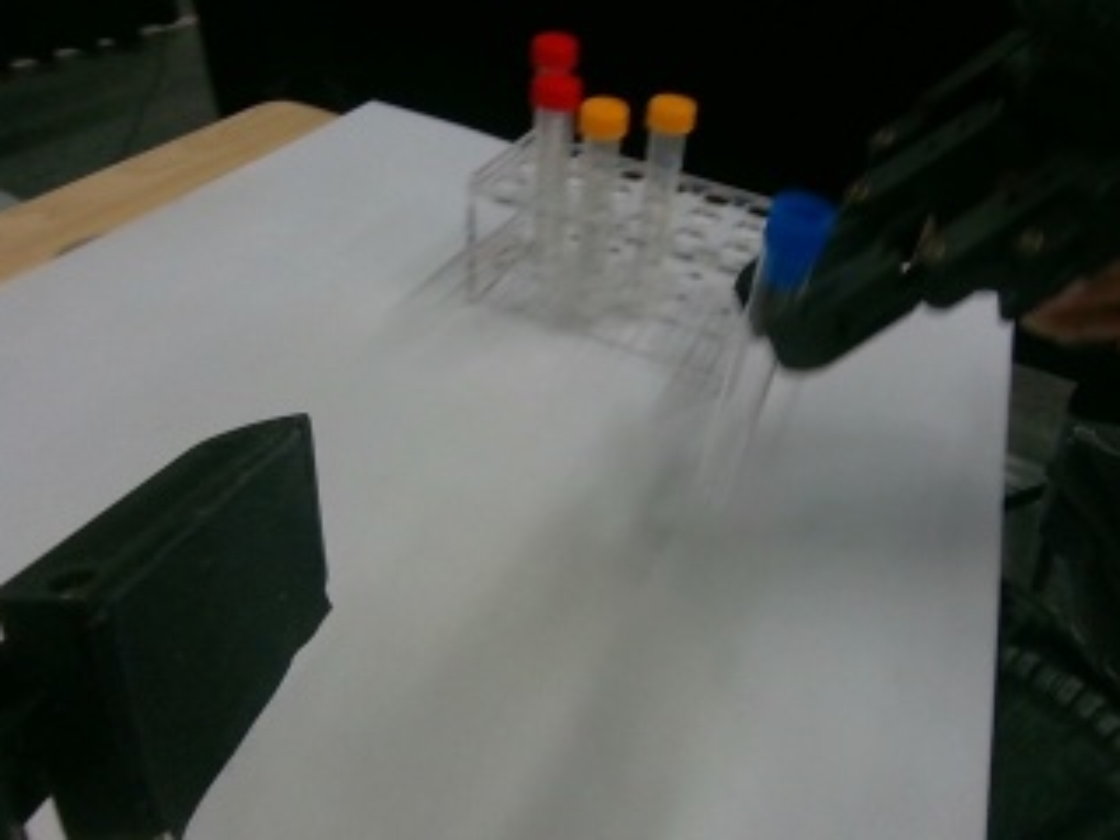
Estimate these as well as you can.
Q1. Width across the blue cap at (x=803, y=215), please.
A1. Around 0.016 m, I'd say.

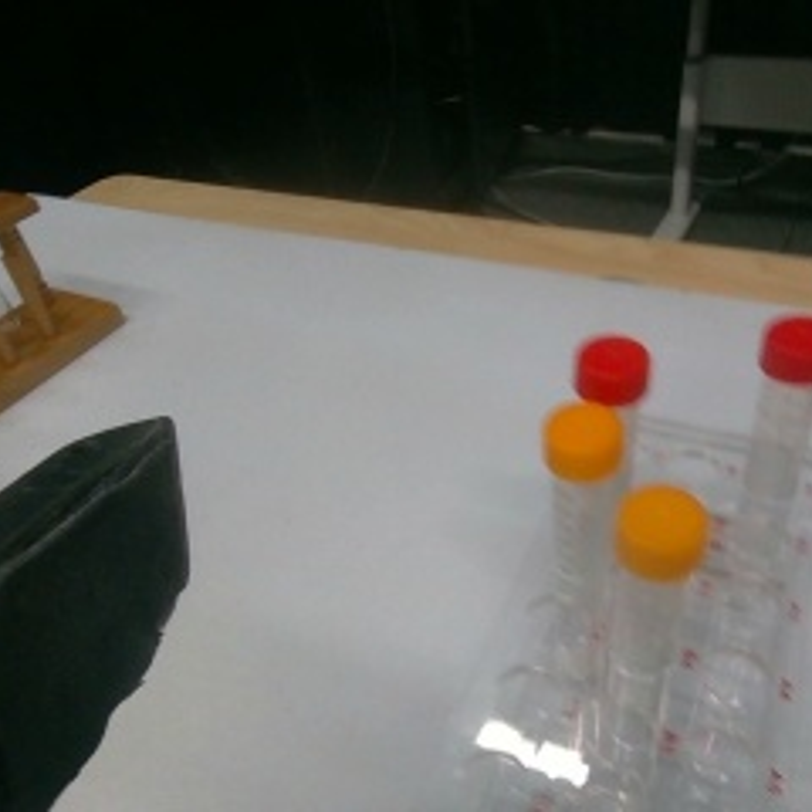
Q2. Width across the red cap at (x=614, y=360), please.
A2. Around 0.019 m, I'd say.

